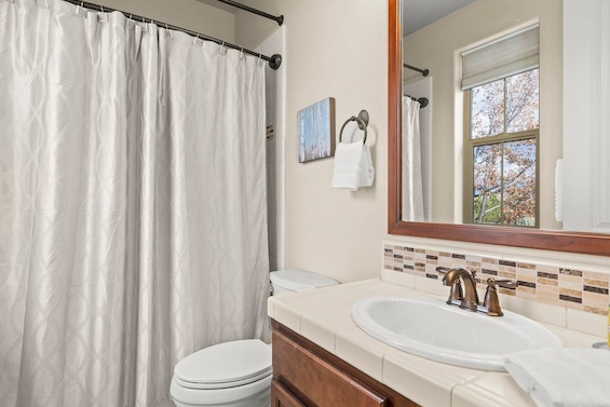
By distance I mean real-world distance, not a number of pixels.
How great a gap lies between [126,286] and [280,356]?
3.33ft

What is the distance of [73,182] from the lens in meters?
1.50

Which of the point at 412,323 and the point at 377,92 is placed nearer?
the point at 412,323

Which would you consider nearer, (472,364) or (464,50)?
(472,364)

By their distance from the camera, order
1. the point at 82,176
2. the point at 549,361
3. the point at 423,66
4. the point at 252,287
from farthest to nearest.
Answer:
the point at 252,287
the point at 82,176
the point at 423,66
the point at 549,361

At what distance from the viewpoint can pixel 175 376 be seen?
4.61 ft

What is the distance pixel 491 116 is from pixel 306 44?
3.83 ft

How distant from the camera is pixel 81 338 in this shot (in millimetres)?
1513

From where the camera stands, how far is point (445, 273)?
100cm

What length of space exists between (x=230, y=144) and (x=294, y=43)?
27.4 inches

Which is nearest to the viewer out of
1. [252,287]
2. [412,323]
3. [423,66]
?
[412,323]

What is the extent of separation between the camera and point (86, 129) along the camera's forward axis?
155 cm

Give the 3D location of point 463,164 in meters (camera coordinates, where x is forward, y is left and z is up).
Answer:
(1.13, -0.52, 0.13)

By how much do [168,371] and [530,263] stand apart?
170 cm

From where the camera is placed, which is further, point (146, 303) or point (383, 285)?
point (146, 303)

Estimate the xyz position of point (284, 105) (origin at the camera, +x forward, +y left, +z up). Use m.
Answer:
(2.09, 0.13, 0.60)

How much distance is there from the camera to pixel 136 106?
1711 mm

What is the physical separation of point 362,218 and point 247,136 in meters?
0.92

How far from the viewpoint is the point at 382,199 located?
55.1 inches

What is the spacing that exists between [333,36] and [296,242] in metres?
1.10

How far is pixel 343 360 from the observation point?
0.80 m

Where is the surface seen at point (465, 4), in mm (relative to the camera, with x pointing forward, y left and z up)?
(1121, -521, 645)

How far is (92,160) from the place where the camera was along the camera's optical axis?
1.55m
